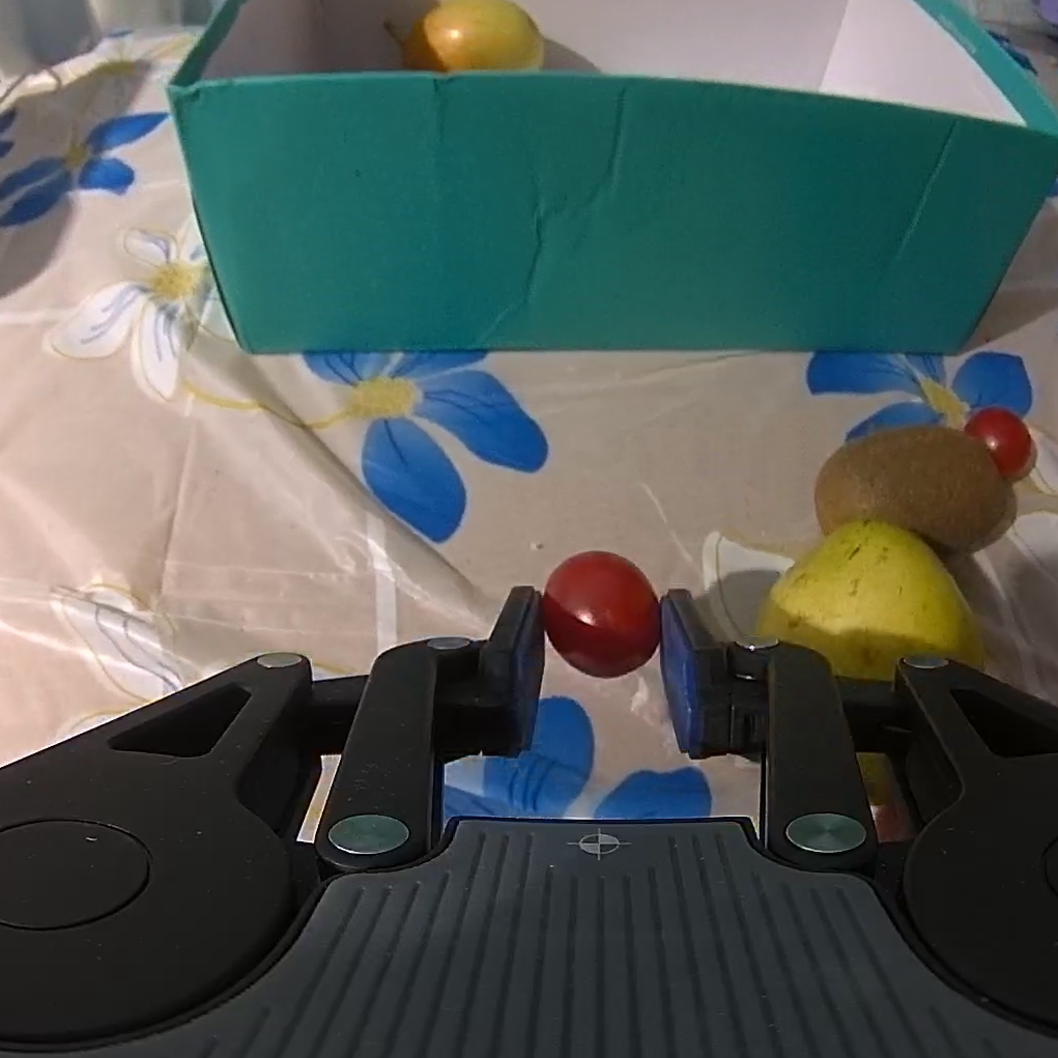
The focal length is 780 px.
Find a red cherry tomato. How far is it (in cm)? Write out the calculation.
Pixel: (599, 611)
Edge pixels: (601, 551), (601, 678)
Apparent size = 678 - 551 = 127 px
Physical size ≈ 2.3 cm
Distance = focal length × physical size / apparent size = 780 × 2.3 / 127 = 14.1 cm
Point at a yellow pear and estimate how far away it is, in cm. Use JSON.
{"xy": [480, 33], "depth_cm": 32.0}
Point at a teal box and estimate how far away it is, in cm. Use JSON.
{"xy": [615, 224], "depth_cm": 22.7}
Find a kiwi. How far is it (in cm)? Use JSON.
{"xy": [913, 487], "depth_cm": 21.5}
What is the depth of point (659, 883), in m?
0.056
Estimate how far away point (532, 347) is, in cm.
27.0
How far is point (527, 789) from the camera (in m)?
0.183
